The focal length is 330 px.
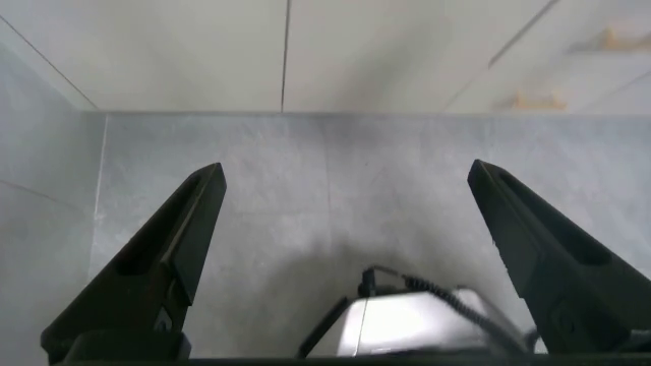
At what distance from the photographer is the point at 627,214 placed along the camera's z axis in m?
1.023

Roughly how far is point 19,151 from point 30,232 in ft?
0.444

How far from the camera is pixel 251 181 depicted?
0.826 m

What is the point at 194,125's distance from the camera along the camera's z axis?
2.739ft

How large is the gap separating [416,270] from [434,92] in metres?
0.441

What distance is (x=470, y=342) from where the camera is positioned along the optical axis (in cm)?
55.8

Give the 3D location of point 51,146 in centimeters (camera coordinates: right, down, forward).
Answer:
(-49.9, -6.8, 60.3)

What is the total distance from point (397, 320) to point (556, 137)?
86.5 cm

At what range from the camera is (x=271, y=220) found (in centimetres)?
81.2

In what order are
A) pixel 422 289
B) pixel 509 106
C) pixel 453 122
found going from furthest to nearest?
pixel 453 122, pixel 509 106, pixel 422 289

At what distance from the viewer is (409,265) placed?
2.763ft

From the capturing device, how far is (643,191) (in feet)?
3.444

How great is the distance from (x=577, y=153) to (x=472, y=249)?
50.5 centimetres

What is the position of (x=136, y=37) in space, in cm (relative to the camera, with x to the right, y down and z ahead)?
(-28.4, -22.5, 50.3)

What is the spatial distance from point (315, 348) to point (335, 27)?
52.3 centimetres

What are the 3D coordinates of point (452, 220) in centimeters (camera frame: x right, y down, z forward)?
(34.9, 9.7, 89.3)

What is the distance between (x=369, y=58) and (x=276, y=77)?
0.594 feet

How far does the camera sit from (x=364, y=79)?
0.675m

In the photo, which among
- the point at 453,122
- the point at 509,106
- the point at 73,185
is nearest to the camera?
the point at 73,185

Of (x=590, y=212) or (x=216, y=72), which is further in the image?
(x=590, y=212)

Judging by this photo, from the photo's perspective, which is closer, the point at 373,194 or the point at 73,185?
the point at 73,185

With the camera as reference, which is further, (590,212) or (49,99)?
(590,212)

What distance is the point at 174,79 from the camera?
616 mm
